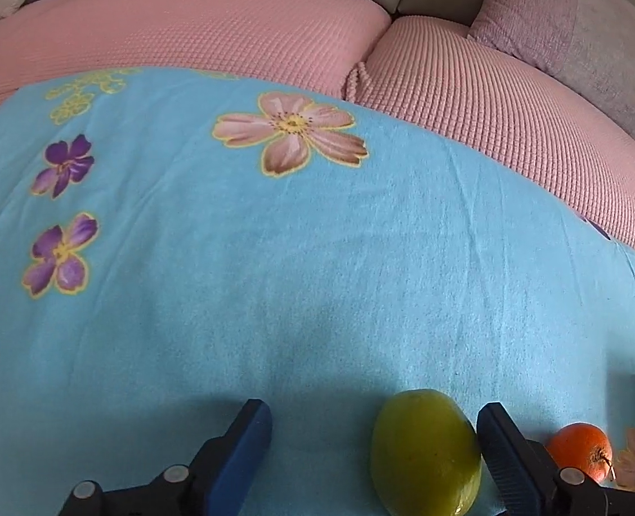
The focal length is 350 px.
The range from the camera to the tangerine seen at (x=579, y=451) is 9.7 cm.
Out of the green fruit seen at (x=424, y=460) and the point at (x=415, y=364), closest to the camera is the green fruit seen at (x=424, y=460).
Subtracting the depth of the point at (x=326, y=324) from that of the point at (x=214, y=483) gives -6.7 cm.
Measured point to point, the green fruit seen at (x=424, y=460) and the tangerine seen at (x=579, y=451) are 8.1 cm apart.
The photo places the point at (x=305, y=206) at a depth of 16.2 cm.
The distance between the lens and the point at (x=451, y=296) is 15.1 cm.
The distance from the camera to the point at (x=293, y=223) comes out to 15.6 cm.
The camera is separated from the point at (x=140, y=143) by 16.8 cm.
